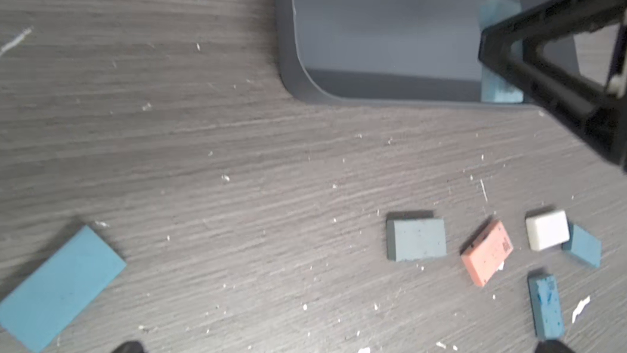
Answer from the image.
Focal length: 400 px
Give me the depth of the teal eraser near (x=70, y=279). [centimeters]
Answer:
17.3 cm
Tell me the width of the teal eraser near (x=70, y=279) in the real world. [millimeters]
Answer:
25 mm
